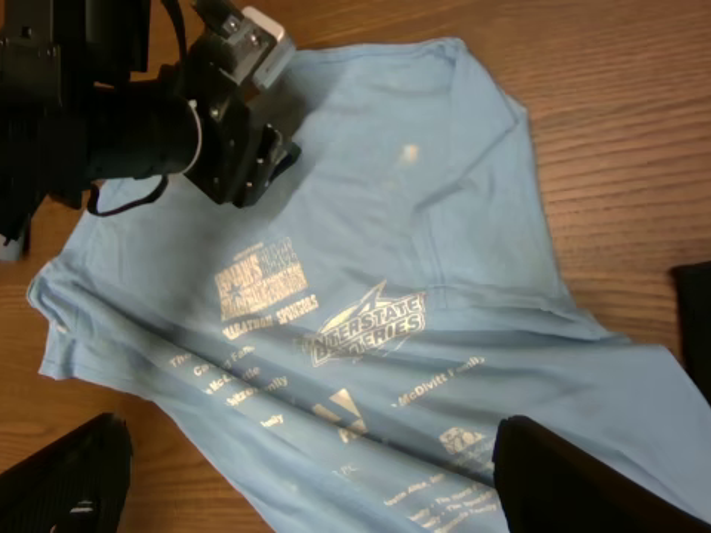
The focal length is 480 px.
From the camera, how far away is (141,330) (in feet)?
1.582

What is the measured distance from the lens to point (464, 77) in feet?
1.295

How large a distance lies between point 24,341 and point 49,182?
41.8 cm

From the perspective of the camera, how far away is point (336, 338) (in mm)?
421

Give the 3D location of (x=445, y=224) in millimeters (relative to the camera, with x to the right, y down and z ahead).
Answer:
(71, -34, 396)

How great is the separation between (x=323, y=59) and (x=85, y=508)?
421mm

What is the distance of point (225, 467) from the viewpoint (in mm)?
448

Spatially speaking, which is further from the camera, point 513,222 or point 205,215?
point 205,215

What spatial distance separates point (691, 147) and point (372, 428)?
313 millimetres

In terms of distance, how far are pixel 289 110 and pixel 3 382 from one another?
0.477 metres

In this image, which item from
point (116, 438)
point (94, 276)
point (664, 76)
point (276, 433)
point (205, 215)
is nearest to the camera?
point (116, 438)

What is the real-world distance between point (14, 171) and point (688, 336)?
416 millimetres

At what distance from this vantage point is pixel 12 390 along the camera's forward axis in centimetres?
54.0

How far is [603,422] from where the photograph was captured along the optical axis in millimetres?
359

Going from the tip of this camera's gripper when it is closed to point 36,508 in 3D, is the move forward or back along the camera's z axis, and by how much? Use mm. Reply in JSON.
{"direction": "back", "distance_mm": 34}

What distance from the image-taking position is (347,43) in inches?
16.74

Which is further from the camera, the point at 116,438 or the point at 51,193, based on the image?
the point at 51,193

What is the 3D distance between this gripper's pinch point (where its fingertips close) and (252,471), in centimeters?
38.8

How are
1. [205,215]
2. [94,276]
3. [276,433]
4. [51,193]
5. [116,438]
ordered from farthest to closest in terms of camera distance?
1. [94,276]
2. [205,215]
3. [276,433]
4. [51,193]
5. [116,438]

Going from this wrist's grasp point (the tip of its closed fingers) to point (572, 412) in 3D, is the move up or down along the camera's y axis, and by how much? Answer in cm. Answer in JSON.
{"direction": "down", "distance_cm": 7.2}

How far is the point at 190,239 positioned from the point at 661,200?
39.5cm

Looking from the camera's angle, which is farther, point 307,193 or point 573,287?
point 307,193

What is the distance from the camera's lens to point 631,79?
0.361 meters

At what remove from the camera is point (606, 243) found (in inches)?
14.28

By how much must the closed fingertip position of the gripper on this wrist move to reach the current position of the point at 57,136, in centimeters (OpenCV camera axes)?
(-13.5, -9.7, 12.4)

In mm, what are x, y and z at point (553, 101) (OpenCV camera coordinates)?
(148, -125, 375)

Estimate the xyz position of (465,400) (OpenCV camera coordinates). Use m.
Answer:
(0.086, 0.105, 0.387)
